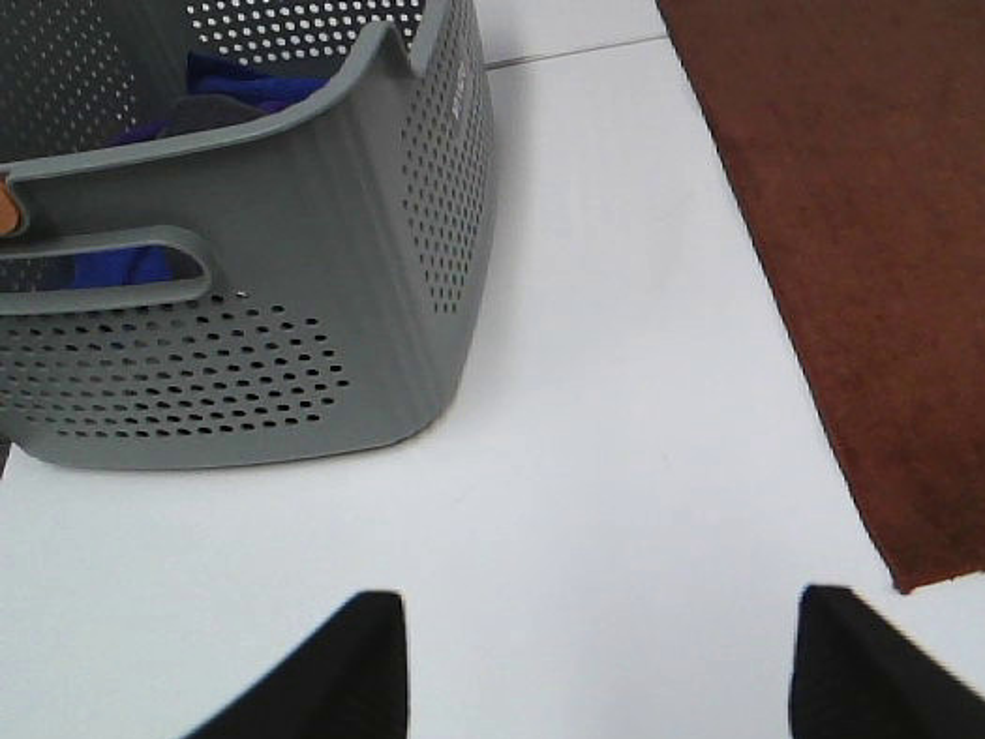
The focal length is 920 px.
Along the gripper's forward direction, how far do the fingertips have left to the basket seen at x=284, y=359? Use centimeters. 28.5 centimetres forward.
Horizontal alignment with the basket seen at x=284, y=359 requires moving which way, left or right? Left, I think.
